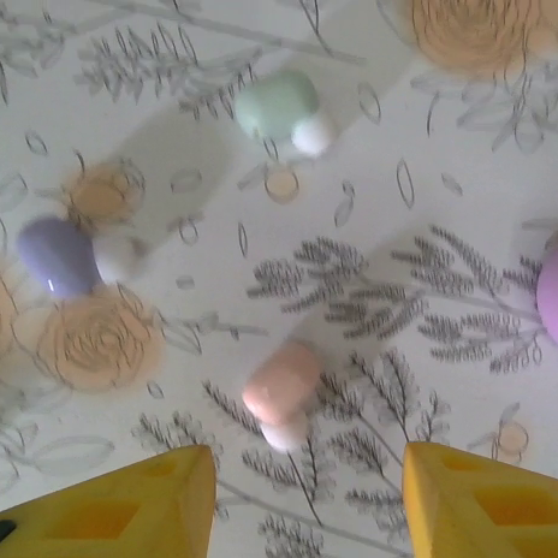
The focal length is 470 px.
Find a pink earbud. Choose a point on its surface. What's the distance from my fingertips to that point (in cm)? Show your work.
Where the fingertips would meet: pixel (310, 467), depth ≈ 9.3 cm
Pink earbud: pixel (278, 393), depth ≈ 12.1 cm
Ahead = object depth - fingertip depth = 12.1 - 9.3 = 2.8 cm
Right of the fingertips ≈ -0.8 cm
Down from the fingertips ≈ -0.8 cm
Distance = √(ahead² + right² + down²) = √(2.8² + (-0.8)² + (-0.8)²) = 3.0 cm
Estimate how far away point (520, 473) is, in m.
0.076
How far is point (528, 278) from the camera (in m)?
0.137
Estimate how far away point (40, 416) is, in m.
0.123
